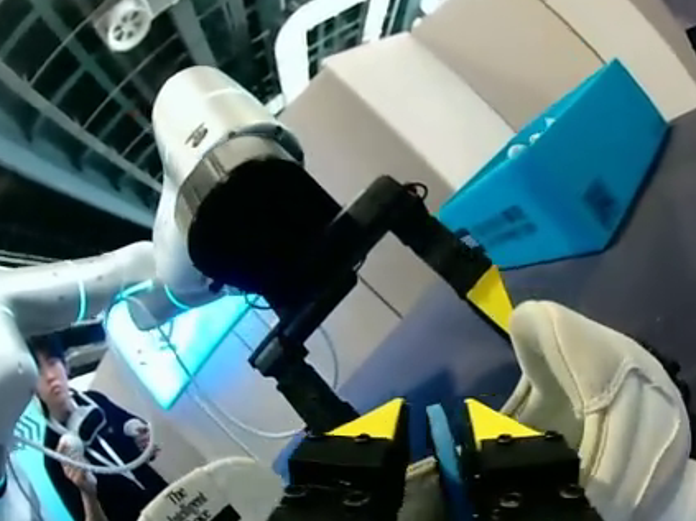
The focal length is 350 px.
[request] Depth reading at point (464, 306)?
[reply] That's 54.9cm.
[request] Is point (640, 247) at less than 10cm from the camera? Return a boolean.
[reply] false
[request] Say whether point (218, 76) sits closer to the lens than point (477, 81) does. Return a boolean.
[reply] true
[request] Which of point (244, 59) and point (380, 229) is at the greater distance from the camera?
[reply] That's point (244, 59).
[request] Point (262, 281) — depth?
[reply] I'd say 18.2cm.
